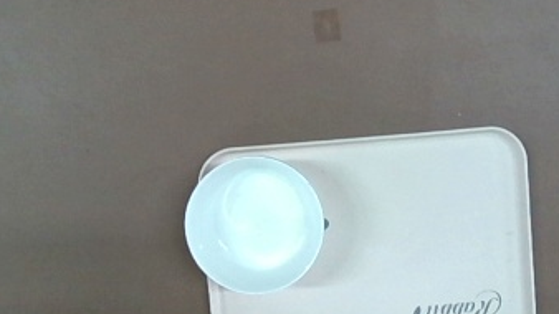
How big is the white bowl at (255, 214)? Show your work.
True size: about 12.0 cm
Edge pixels: (186, 225), (323, 225)
Size in pixels = 323 - 186 = 137 px
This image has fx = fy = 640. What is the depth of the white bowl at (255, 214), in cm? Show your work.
Depth = focal length * true size / size in pixels = 640 * 12.0 / 137 = 56.1 cm
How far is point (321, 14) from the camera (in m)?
0.59
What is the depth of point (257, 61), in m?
0.59
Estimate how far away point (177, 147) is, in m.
0.60
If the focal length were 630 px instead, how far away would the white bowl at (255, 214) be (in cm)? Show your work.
Depth = focal length * true size / size in pixels = 630 * 12.0 / 137 = 55.2 cm
